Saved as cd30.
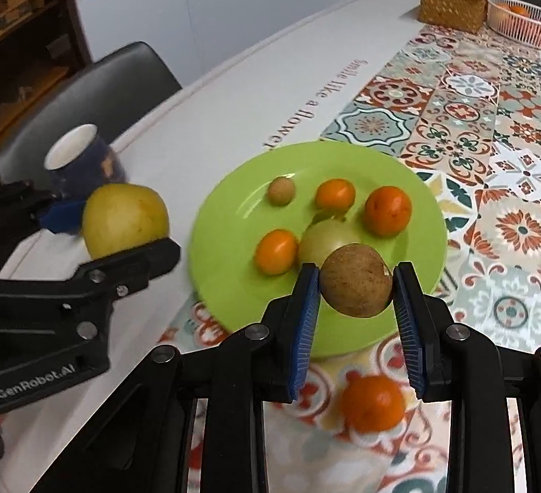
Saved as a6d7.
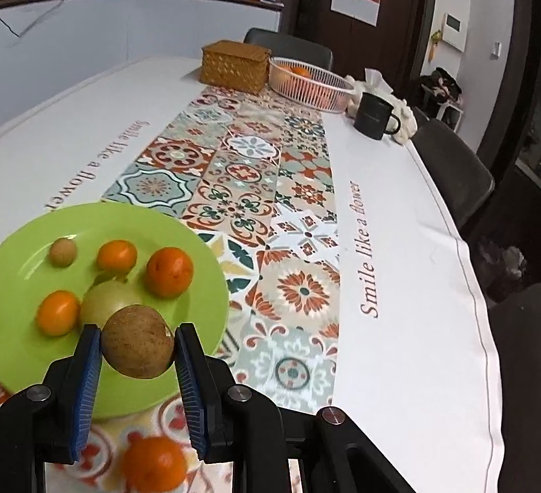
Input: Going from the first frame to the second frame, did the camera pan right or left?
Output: Right.
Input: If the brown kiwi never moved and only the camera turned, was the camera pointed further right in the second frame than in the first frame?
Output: Yes.
